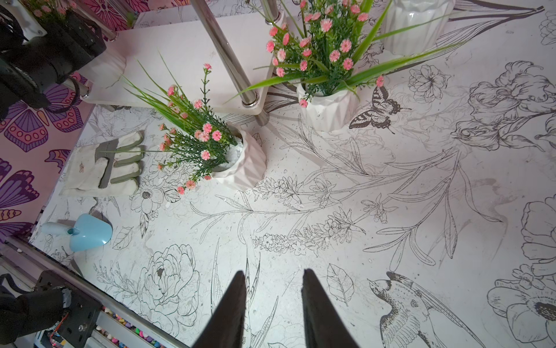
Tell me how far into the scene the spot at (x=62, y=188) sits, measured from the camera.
About 50.3 centimeters from the camera.
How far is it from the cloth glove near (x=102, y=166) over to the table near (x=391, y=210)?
I'd say 62.1 centimeters.
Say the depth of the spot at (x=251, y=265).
31.1 centimeters, roughly.
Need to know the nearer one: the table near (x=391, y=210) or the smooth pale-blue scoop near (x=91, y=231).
I'd say the table.
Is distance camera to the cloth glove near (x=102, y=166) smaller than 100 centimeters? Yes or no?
yes
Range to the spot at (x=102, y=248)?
That's 41.6 centimeters.
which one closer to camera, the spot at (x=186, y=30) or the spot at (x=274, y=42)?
The spot at (x=274, y=42) is the nearer one.
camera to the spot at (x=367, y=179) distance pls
29.5 centimeters, roughly.
